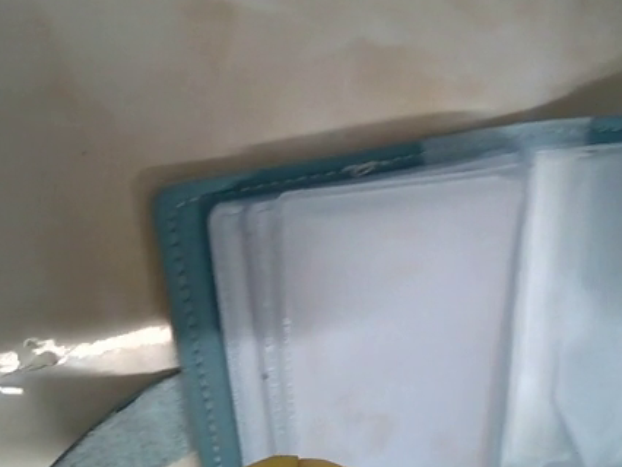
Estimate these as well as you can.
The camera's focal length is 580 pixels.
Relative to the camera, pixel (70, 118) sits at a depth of 100 millimeters.
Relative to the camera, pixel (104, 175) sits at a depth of 105 millimeters.
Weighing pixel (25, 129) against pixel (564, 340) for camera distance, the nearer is pixel (25, 129).
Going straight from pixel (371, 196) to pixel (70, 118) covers 56 millimeters.
